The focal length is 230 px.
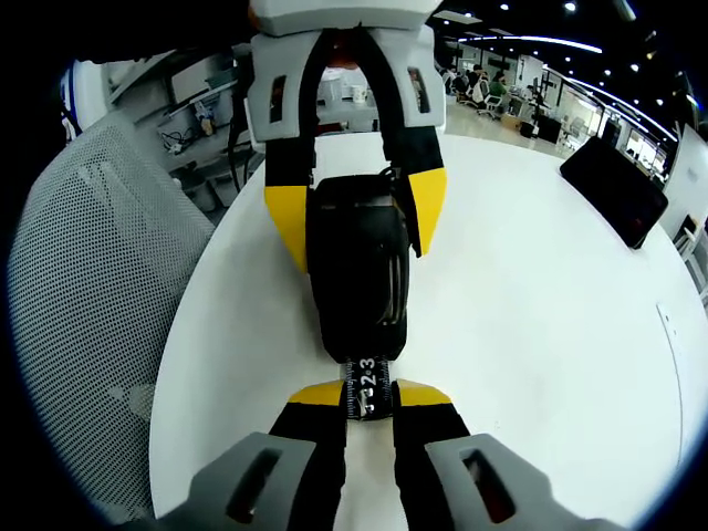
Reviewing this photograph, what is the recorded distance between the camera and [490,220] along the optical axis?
0.712 feet

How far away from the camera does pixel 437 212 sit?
4.51 inches

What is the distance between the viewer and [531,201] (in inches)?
9.70

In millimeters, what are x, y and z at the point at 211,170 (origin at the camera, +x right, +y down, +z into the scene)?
(-924, -614, 1118)

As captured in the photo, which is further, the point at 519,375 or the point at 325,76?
the point at 325,76

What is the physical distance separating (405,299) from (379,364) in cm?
4.1

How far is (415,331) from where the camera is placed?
14.6 cm

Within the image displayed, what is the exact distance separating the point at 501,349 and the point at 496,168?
300 mm

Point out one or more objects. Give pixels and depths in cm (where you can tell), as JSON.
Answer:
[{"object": "tape measure", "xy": [356, 278], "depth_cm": 9.5}, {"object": "chair", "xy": [101, 288]}]

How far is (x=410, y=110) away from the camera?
0.298 ft

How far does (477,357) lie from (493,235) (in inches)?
5.07

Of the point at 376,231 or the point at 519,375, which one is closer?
the point at 376,231

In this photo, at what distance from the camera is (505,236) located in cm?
20.2

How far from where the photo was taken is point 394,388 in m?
0.102

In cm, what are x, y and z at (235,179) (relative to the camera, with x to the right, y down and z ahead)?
(-60.6, -43.4, 93.0)

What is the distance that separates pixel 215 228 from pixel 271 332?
0.558 ft

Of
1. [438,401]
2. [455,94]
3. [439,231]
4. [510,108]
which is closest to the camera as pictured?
[438,401]

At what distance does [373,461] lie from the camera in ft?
0.311
